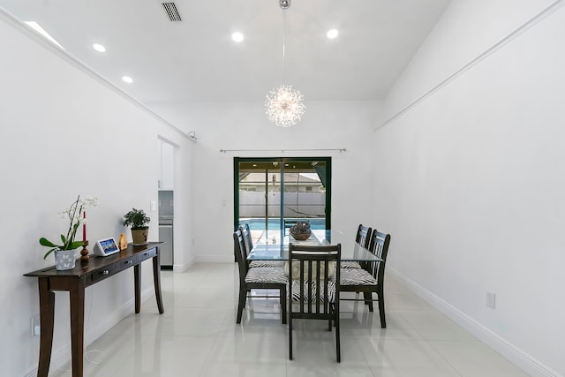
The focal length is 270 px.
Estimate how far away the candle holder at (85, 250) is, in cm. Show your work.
Opposite edges: (84, 240), (84, 262)
Physical size ≈ 17.1 cm
Size in the image = 262 - 240 = 22 px
Depth = focal length · physical size / size in the image = 270 · 17.1 / 22 = 209.9 cm
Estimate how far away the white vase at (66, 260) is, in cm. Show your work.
Opposite edges: (54, 260), (76, 260)
Physical size ≈ 14.5 cm
Size in the image = 76 - 54 = 22 px
Depth = focal length · physical size / size in the image = 270 · 14.5 / 22 = 178.0 cm
